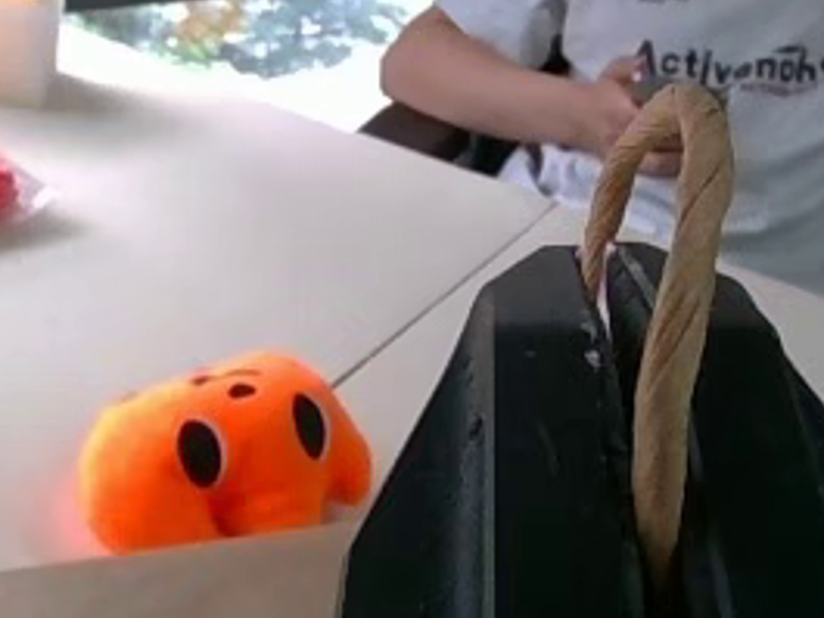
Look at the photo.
Is the lumpy orange plush toy wider than 7.6 centimeters across? Write 1 for yes and 0 for no.
=> 0
Keeping the camera still, which direction would the lumpy orange plush toy have to move to be centred left-to-right in the image? Answer left or right.
=> right
